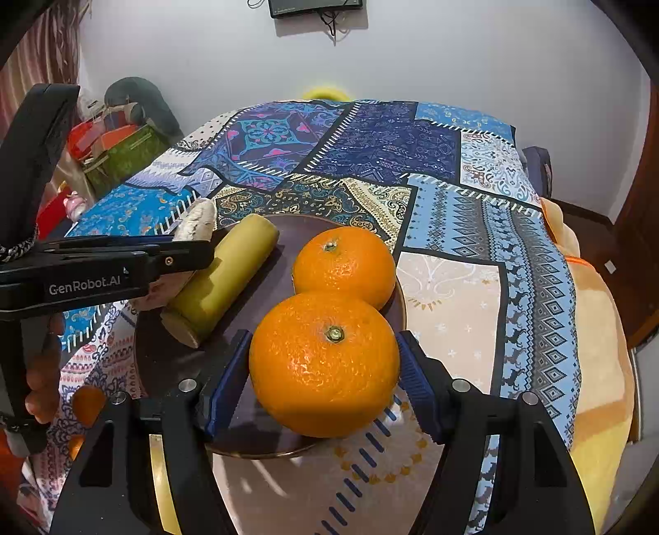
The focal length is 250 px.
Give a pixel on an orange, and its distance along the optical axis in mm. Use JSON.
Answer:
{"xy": [325, 364], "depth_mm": 83}

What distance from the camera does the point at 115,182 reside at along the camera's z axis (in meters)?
1.00

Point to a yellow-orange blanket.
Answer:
(597,370)

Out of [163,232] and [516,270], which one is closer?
[516,270]

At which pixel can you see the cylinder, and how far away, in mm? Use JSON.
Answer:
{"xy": [225, 280], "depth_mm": 164}

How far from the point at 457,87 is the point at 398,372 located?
4.198 feet

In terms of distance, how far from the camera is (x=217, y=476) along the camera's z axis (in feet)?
0.34

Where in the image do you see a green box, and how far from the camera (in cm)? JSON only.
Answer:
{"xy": [124, 156], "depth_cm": 95.0}

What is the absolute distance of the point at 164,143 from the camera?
120.2 cm

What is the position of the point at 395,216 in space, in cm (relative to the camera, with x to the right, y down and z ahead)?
(7.6, -5.7, 24.9)

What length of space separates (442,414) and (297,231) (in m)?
0.18

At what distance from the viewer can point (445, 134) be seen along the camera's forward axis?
32.5 cm

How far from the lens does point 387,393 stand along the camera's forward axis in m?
0.09

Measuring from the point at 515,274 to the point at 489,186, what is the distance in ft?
0.52

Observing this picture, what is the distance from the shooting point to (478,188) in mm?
267

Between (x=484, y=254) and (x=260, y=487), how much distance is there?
24.3cm

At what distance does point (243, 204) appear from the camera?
282 mm

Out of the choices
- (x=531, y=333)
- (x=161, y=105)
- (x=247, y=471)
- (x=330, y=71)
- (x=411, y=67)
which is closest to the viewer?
(x=247, y=471)

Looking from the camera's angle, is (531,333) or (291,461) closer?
(291,461)

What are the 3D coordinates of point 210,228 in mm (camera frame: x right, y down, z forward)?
(-82, -32, 173)

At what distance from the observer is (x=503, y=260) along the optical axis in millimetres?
183
